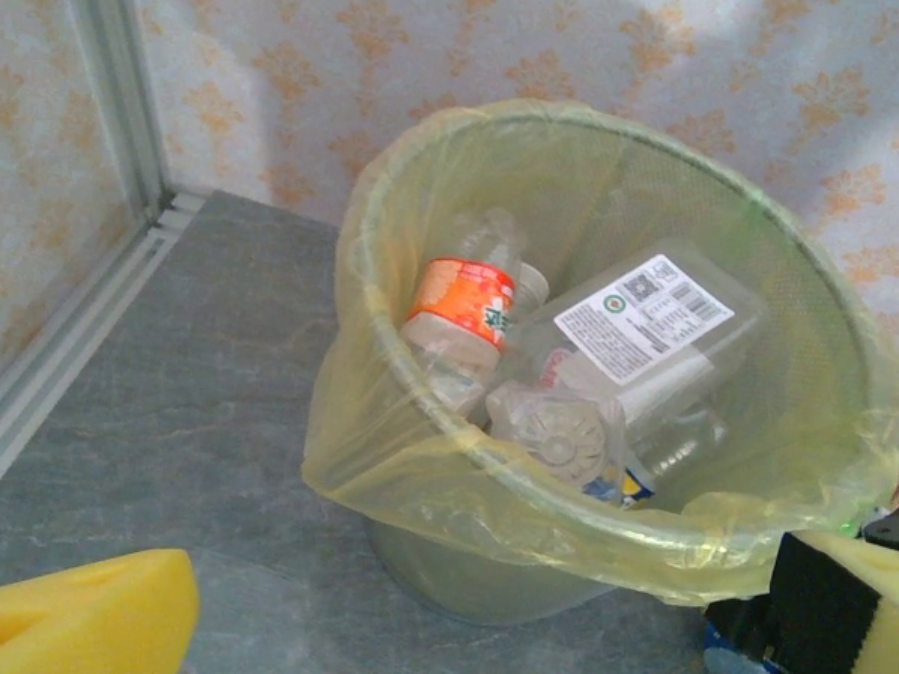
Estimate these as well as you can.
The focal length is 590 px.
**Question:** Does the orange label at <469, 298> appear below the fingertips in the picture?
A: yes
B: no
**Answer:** B

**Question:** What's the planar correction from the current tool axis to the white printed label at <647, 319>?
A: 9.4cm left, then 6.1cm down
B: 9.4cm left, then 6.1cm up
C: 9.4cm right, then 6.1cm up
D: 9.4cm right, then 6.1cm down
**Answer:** D

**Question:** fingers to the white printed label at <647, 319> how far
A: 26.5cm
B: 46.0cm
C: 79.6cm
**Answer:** A

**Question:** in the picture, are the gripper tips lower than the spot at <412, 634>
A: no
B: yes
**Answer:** A

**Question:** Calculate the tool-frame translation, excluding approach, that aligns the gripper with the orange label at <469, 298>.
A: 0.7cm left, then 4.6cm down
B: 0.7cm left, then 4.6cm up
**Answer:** A

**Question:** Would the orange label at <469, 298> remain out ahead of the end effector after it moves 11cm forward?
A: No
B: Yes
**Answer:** B

